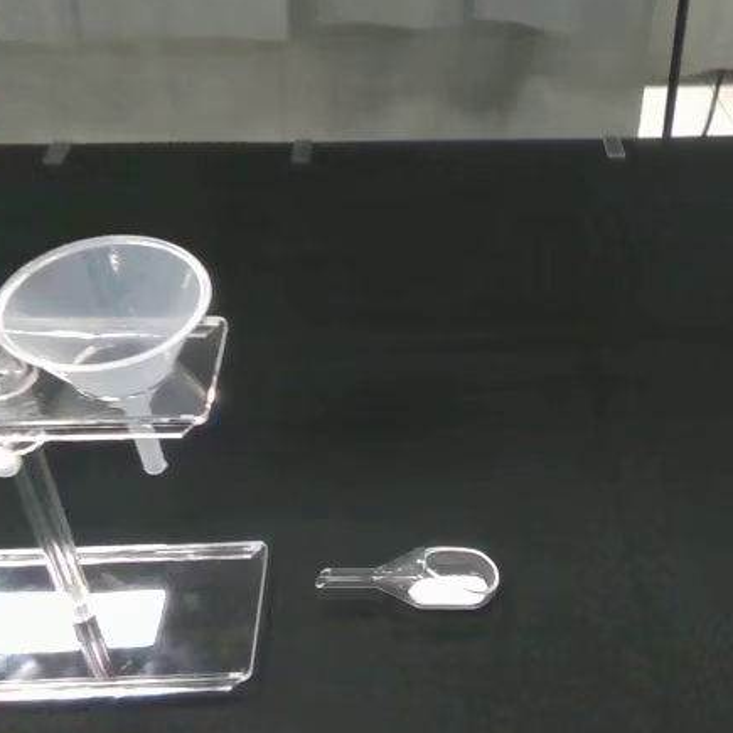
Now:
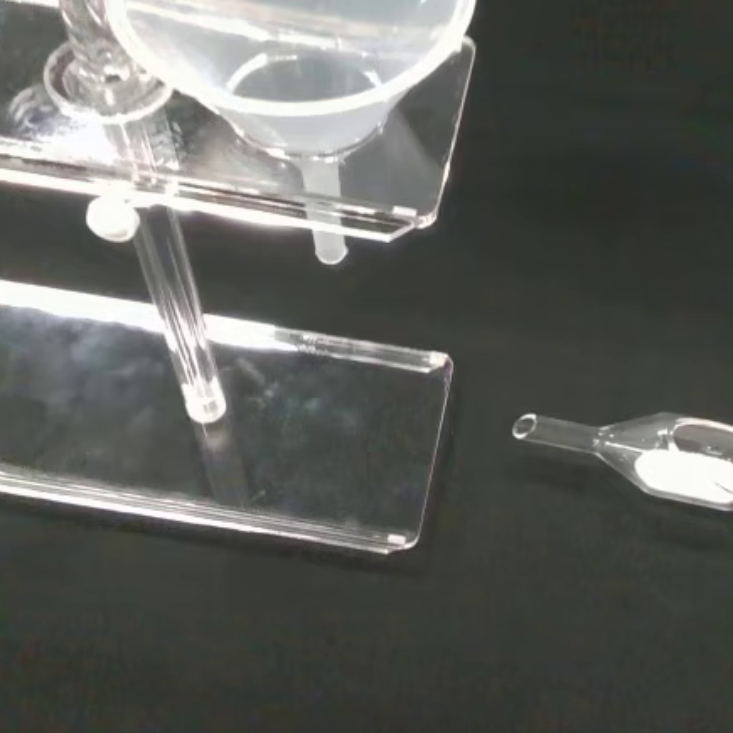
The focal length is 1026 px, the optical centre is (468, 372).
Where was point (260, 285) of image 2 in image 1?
[114, 520]
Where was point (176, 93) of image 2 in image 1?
[39, 374]
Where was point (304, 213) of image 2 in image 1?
[127, 429]
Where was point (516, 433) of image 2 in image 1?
[317, 585]
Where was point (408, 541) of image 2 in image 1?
[244, 675]
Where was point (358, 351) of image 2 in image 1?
[194, 552]
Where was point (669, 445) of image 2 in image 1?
[429, 572]
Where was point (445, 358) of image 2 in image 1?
[261, 544]
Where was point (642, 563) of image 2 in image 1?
[420, 657]
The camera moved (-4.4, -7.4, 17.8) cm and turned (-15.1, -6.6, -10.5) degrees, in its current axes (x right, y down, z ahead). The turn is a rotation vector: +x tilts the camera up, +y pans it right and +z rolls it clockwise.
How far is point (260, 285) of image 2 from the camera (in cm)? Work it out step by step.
Same point in image 1: (114, 520)
Lens distortion: small
With the camera's turn undone = (114, 520) rotated by (15.1, 6.6, 10.5) degrees = (245, 194)
Parallax in y = 194 − 285 = -91 px
Pixels from centre = 194 − 372 = -178 px
Depth = (focal length × move down − pixels from centre × move ahead) / parallax = (1026 × (-7.4) − (-178) × 17.8) / (-91) = (-7592.4 − (-3168.4)) / (-91) = -4424 / (-91) = 48.6 cm
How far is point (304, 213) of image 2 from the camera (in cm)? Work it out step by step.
Same point in image 1: (127, 429)
Lens distortion: small
With the camera's turn undone = (127, 429) rotated by (15.1, 6.6, 10.5) degrees = (267, 106)
Parallax in y = 106 − 213 = -107 px
Pixels from centre = 106 − 372 = -266 px
Depth = (focal length × move down − pixels from centre × move ahead) / parallax = (1026 × (-7.4) − (-266) × 17.8) / (-107) = (-7592.4 − (-4734.8)) / (-107) = -2857.6 / (-107) = 26.7 cm
